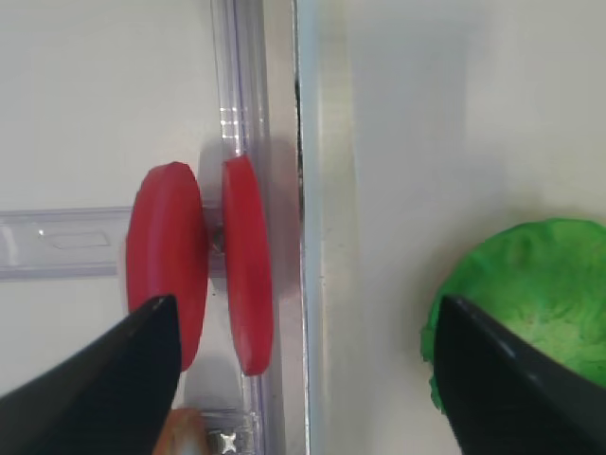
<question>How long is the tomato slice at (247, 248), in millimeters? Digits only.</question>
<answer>77</answer>
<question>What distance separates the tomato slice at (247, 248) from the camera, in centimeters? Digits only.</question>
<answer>14.7</answer>
